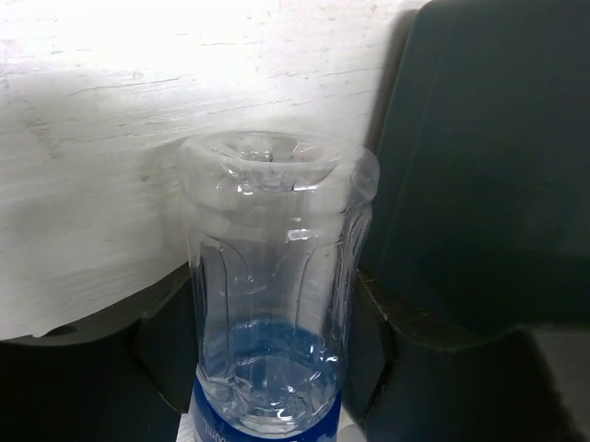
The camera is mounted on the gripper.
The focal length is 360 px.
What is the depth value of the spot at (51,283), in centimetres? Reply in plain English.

The spot at (51,283) sits 12.5 cm from the camera.

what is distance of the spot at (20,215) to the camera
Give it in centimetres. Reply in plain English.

Seen from the camera, the spot at (20,215) lies at a depth of 11.3 cm.

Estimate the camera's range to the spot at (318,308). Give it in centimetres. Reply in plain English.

The range from the camera to the spot at (318,308) is 12.7 cm.

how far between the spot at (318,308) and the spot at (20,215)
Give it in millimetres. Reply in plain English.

Between the spot at (318,308) and the spot at (20,215), the distance is 101 mm.

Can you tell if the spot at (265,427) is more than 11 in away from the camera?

Nope

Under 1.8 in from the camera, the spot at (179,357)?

Nope

